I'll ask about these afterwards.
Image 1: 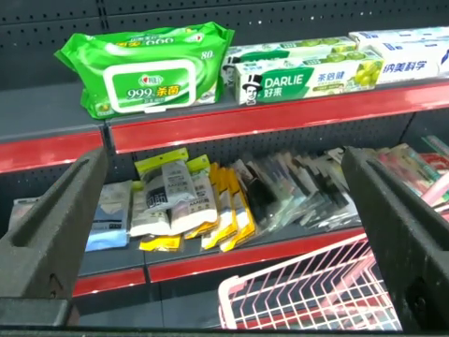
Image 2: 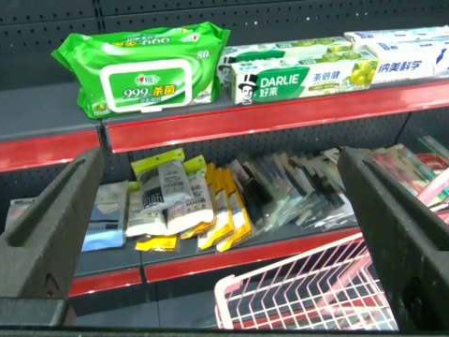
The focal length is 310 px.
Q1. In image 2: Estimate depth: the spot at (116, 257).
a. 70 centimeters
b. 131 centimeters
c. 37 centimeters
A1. a. 70 centimeters

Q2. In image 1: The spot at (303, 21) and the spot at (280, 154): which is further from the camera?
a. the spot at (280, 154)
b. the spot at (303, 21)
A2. a. the spot at (280, 154)

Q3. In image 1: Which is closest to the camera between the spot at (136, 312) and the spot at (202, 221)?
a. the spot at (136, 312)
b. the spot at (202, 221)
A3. b. the spot at (202, 221)

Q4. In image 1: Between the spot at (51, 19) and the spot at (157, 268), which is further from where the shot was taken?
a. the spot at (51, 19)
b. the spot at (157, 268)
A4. b. the spot at (157, 268)

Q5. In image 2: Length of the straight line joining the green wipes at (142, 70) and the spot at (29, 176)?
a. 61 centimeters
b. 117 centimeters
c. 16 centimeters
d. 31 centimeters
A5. a. 61 centimeters

